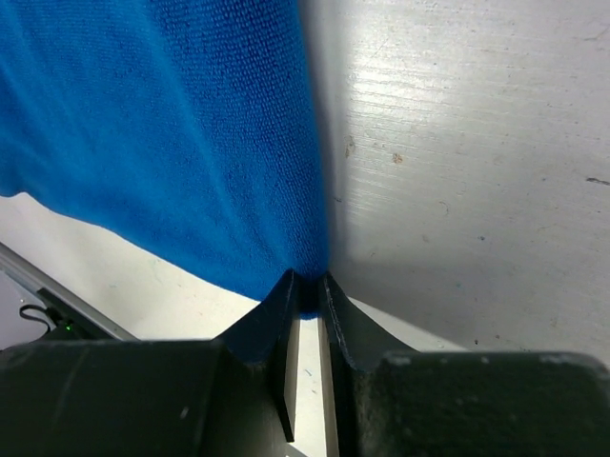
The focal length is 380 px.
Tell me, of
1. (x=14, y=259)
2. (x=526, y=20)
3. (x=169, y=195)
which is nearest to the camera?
(x=526, y=20)

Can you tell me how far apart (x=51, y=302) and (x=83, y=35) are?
0.449m

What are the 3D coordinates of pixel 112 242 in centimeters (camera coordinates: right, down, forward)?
(-14.3, 0.6, 26.6)

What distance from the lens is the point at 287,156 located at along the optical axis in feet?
0.401

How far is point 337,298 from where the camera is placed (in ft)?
0.365

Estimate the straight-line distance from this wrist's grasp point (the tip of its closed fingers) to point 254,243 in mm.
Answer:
29

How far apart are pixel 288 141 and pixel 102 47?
88 millimetres

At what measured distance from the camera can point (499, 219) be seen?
97mm

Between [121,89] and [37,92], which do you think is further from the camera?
[37,92]

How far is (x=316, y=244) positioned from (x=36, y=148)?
0.201 metres

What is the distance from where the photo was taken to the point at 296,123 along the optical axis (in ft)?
0.377

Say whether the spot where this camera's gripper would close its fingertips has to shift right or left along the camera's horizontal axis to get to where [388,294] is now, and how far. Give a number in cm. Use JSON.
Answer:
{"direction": "right", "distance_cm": 2.9}

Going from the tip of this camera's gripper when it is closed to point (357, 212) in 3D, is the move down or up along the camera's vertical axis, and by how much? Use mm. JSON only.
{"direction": "up", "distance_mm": 25}

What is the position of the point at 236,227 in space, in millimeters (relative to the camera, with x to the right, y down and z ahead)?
(-32, -3, 159)

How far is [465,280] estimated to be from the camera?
0.372ft

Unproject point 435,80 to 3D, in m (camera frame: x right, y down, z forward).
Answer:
(0.028, -0.036, 0.087)

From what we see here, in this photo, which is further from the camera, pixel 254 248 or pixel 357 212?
pixel 254 248

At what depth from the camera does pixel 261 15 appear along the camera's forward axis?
98 mm

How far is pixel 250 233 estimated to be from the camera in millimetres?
156

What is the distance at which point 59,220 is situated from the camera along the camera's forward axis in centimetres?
30.9

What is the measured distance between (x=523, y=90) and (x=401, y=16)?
0.031 meters

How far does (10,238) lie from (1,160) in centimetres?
27.2

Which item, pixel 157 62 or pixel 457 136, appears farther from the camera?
pixel 157 62

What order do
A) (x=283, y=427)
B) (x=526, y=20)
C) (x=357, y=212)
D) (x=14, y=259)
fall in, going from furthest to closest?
(x=14, y=259), (x=357, y=212), (x=283, y=427), (x=526, y=20)

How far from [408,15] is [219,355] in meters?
0.081

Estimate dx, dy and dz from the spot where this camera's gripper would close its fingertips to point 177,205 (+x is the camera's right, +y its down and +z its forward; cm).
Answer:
(-6.2, -3.2, 2.8)

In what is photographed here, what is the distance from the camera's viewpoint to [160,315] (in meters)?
0.299
